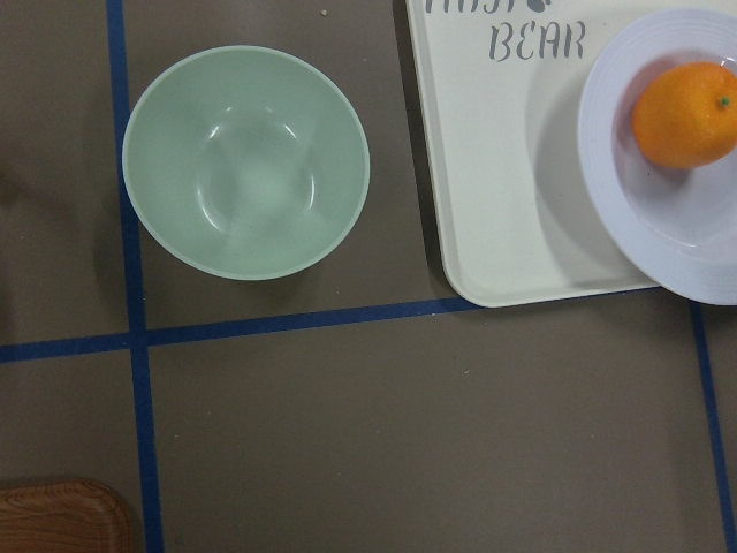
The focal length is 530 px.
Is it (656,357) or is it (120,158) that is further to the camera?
(656,357)

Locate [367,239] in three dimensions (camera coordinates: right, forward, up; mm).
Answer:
(0, 362, 27)

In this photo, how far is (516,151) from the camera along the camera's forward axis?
1.281ft

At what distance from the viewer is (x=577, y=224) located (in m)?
0.395

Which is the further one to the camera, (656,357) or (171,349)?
(656,357)

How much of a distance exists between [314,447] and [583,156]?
10.83 inches

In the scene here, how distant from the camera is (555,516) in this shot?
366 mm

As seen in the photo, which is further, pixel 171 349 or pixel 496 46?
pixel 496 46

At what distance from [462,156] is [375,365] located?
0.160m

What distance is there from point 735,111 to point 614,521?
0.963ft

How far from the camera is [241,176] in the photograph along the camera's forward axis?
332 mm

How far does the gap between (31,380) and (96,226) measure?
9.9 cm

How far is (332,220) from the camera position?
31.8 cm

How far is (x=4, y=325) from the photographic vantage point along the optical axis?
0.316 meters

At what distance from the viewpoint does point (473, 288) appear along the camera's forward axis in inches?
14.47

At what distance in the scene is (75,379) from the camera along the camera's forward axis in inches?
12.64

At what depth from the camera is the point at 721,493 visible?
394 millimetres

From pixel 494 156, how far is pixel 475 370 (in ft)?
0.505

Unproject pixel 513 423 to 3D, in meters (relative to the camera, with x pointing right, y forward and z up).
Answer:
(0.100, 0.370, -0.100)

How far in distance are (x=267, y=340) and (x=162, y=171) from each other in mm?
121

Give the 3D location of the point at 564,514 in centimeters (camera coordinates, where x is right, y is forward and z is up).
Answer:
(13.5, 36.7, -16.2)
